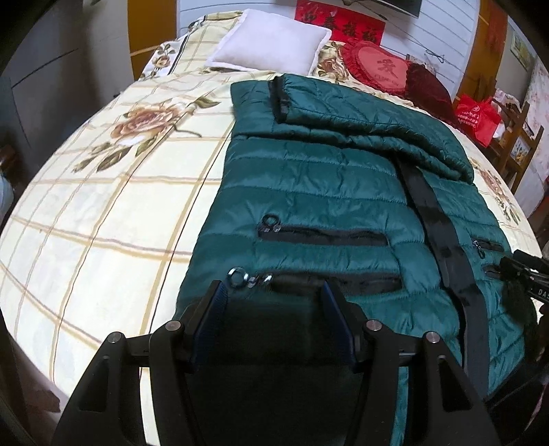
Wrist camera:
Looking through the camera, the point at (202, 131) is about 29 centimeters away.
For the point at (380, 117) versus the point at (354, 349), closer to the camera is the point at (354, 349).
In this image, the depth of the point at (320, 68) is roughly 74 centimeters.
